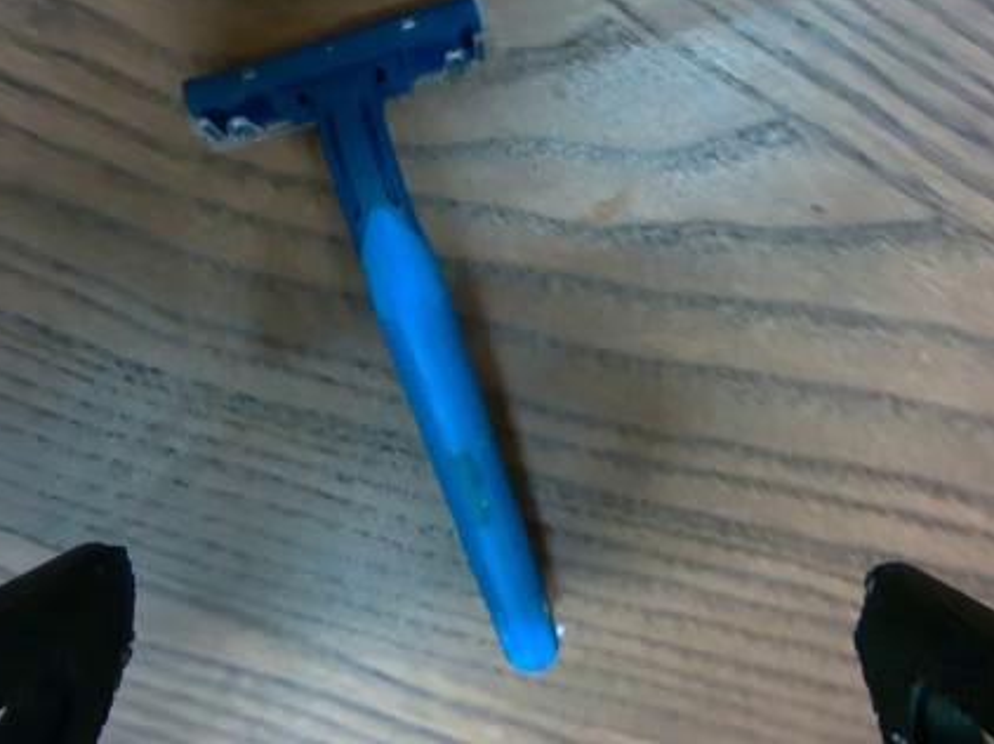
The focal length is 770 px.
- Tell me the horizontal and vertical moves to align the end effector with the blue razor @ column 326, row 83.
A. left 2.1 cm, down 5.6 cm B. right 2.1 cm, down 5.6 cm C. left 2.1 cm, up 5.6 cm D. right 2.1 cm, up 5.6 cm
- C.
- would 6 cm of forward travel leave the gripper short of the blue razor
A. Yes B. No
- B.
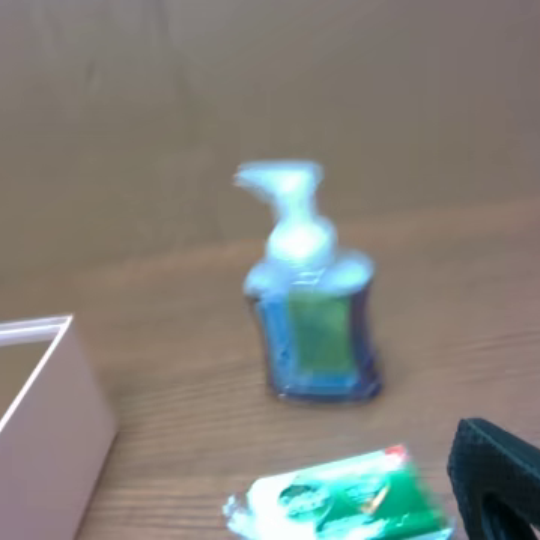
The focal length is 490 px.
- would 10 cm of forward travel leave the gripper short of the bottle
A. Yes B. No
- A.
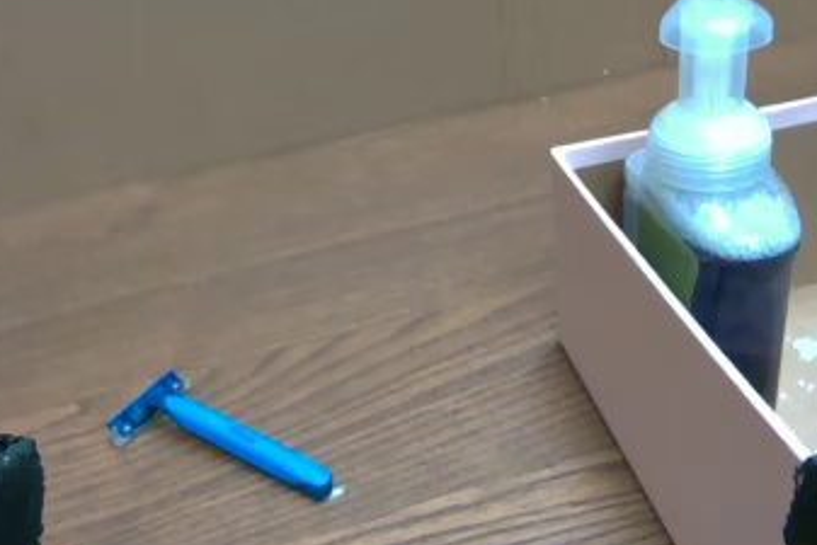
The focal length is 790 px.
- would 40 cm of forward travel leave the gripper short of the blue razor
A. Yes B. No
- B.
